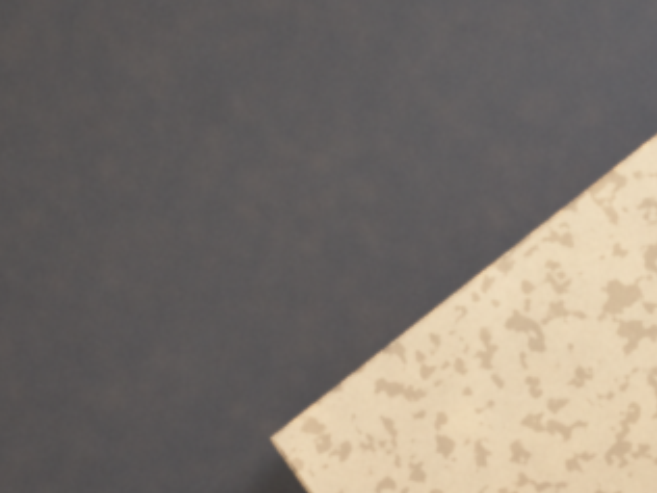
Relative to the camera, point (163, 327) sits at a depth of 16 centimetres.
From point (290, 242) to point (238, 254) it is 1 centimetre.
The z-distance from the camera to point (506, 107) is 16 centimetres.
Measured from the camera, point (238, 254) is 16 centimetres away.
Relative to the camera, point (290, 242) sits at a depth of 16 centimetres.
